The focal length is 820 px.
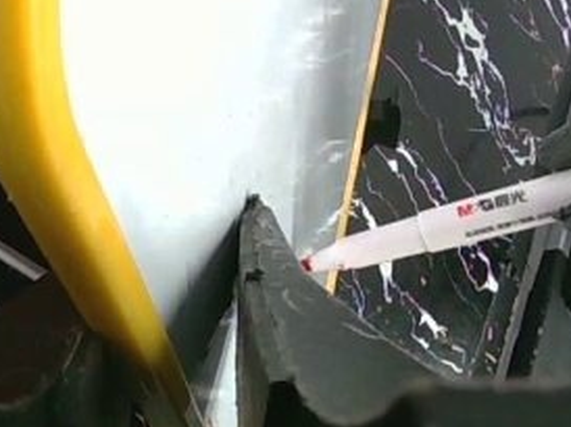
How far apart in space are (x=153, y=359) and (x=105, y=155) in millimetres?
32

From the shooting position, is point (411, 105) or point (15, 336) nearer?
point (15, 336)

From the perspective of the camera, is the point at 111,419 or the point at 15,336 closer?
the point at 15,336

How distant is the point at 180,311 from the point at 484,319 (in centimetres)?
36.5

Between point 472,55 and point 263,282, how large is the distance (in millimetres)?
428

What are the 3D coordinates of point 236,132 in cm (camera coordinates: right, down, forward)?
(-0.8, -1.4, 13.5)

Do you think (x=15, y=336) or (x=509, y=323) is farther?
(x=509, y=323)

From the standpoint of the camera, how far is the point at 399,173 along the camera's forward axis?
1.397 feet

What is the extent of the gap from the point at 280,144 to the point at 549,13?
0.51 metres

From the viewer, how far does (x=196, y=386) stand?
12.5 centimetres

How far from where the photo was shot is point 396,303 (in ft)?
1.32

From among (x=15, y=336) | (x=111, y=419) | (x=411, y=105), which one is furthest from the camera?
(x=411, y=105)

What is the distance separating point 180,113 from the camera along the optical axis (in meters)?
0.10

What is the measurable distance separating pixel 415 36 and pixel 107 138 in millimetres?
407

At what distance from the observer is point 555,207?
184 millimetres

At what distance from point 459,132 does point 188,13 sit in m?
0.39

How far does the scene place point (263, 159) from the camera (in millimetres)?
159

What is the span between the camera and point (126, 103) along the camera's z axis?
0.09 m

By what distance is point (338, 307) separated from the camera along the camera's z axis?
0.11m

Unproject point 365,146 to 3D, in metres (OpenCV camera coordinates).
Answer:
(0.039, -0.034, 0.408)

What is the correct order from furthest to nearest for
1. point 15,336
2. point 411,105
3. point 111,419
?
point 411,105 → point 111,419 → point 15,336

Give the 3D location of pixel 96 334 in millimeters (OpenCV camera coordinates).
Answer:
(-22, 14, 94)

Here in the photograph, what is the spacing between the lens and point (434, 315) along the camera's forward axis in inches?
16.63
